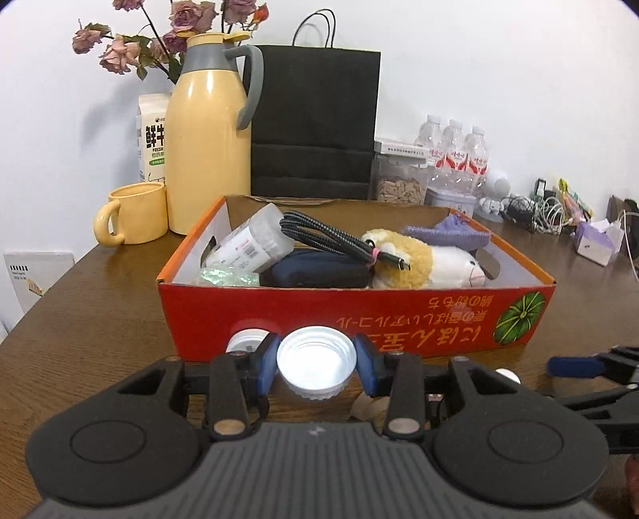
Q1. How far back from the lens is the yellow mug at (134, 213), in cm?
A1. About 36.6 cm.

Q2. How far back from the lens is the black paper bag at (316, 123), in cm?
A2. About 50.1 cm.

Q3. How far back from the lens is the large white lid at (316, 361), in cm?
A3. About 13.2 cm.

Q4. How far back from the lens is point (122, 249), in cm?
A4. About 36.8 cm.

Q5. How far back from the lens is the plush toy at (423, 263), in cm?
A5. About 25.7 cm.

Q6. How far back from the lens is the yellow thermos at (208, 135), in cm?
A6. About 36.1 cm.

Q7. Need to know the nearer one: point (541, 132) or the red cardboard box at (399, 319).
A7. The red cardboard box at (399, 319).

